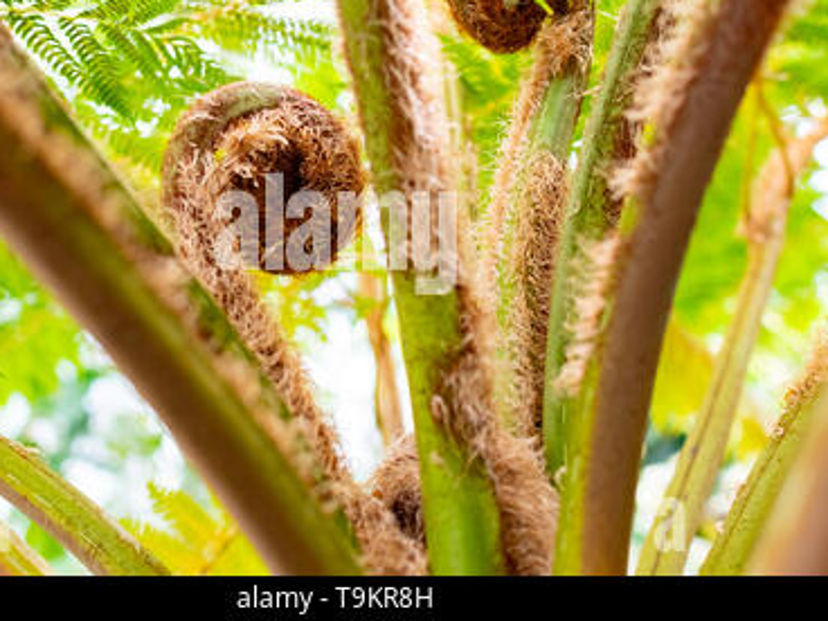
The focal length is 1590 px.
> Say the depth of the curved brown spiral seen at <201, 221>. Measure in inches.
about 32.1 inches
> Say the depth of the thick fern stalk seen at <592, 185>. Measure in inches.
about 32.1 inches
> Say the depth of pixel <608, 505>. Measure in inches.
about 25.8 inches
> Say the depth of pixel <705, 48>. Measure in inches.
about 24.5 inches
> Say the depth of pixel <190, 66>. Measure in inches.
about 39.8 inches
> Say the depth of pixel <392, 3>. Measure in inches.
about 27.5 inches
